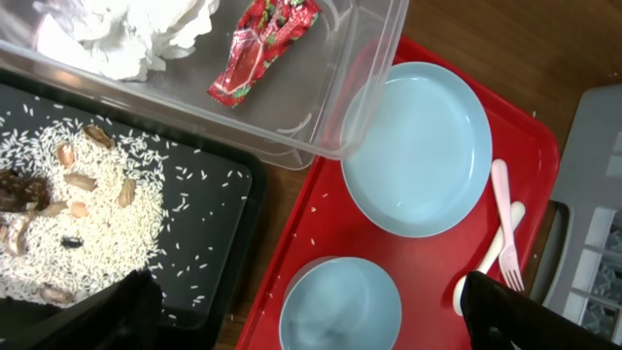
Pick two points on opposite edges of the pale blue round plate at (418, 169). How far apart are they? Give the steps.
Real span ≈ 18.4 cm
Opposite edges: (384, 228), (463, 80)
Apparent span = √((463 − 384)² + (228 − 80)²) = 168 px
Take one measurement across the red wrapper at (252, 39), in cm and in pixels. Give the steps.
Real span ≈ 4.4 cm
Opposite edges: (237, 25), (275, 60)
Apparent span = √((275 − 237)² + (60 − 25)²) = 52 px
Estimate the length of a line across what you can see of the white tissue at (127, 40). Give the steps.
Real span ≈ 12.6 cm
Opposite edges: (37, 40), (194, 40)
Apparent span = 194 − 37 = 157 px
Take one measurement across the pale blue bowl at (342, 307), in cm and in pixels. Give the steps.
Real span ≈ 12.1 cm
Opposite edges: (285, 303), (400, 303)
Apparent span = 400 − 285 = 115 px
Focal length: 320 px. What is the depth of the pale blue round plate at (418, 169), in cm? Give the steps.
Distance = focal length × real span / apparent span = 320 × 18.4 / 168 = 35.0 cm
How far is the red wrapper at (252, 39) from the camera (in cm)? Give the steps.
Distance = focal length × real span / apparent span = 320 × 4.4 / 52 = 27.1 cm
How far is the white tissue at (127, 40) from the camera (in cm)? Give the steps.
Distance = focal length × real span / apparent span = 320 × 12.6 / 157 = 25.7 cm
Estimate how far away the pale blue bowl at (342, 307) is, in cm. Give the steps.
Distance = focal length × real span / apparent span = 320 × 12.1 / 115 = 33.7 cm
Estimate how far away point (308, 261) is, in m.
0.323
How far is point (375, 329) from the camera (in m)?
0.335
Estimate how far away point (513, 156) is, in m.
0.390
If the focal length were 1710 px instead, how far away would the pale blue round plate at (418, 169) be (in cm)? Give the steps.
Distance = focal length × real span / apparent span = 1710 × 18.4 / 168 = 187.3 cm
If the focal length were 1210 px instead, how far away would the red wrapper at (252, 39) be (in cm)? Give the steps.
Distance = focal length × real span / apparent span = 1210 × 4.4 / 52 = 102.4 cm
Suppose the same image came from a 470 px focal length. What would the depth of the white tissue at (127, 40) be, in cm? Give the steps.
Distance = focal length × real span / apparent span = 470 × 12.6 / 157 = 37.7 cm
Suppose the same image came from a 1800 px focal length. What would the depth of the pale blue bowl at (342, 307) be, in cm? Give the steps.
Distance = focal length × real span / apparent span = 1800 × 12.1 / 115 = 189.4 cm
